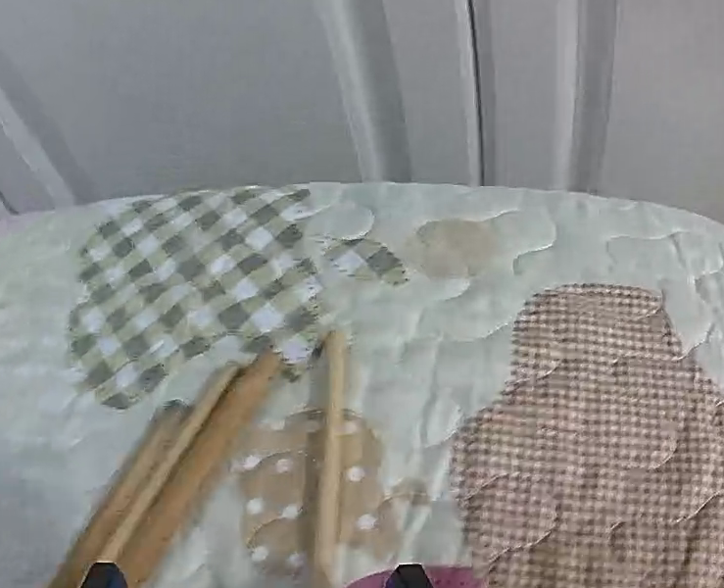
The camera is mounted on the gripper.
**Question:** Which is farther out, the surface at (135, 401) or the surface at (629, 453)? Reply in plain English.
**Answer:** Between the surface at (135, 401) and the surface at (629, 453), the object deeper in the scene is the surface at (135, 401).

**Question:** How far is the surface at (659, 510) away from the surface at (417, 446)? (Unit: m) Reply in plain English.
**Answer:** distance from the surface at (659, 510) to the surface at (417, 446) is roughly 0.071 metres

**Question:** please estimate depth for the surface at (417, 446)
(Unit: m) Reply in plain English.
**Answer:** Relative to the camera, the surface at (417, 446) sits at a depth of 0.163 metres.

**Question:** please estimate depth for the surface at (372, 77)
(Unit: m) Reply in plain English.
**Answer:** The depth of the surface at (372, 77) is 0.436 metres.

**Question:** What's the distance from my viewpoint to the surface at (659, 510)? (Unit: m) Reply in plain English.
**Answer:** The scene depth at the surface at (659, 510) is 0.142 metres.

